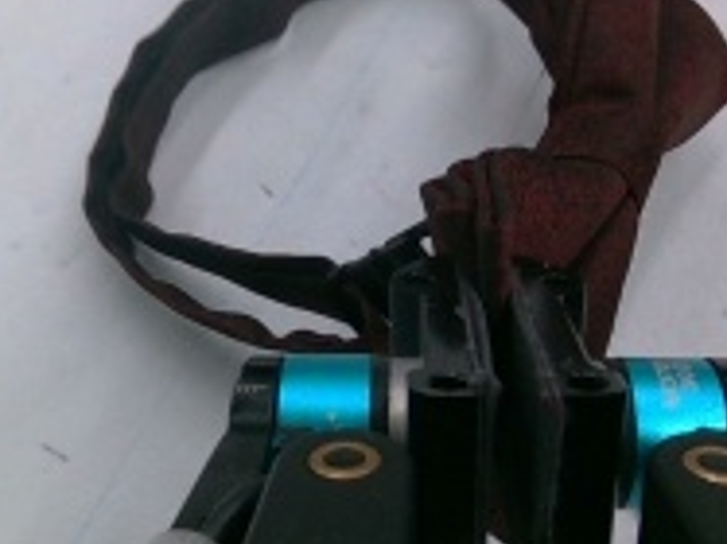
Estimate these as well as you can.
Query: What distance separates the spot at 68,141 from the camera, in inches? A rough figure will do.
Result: I'd estimate 7 inches.
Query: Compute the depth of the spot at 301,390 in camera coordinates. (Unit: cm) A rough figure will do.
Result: It's 9 centimeters away.
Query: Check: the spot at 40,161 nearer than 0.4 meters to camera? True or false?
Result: True.
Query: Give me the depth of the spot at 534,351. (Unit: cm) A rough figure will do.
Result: The depth is 9 centimeters.
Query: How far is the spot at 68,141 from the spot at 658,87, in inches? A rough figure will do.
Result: Around 5 inches, point to point.
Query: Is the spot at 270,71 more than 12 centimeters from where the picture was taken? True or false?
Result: True.
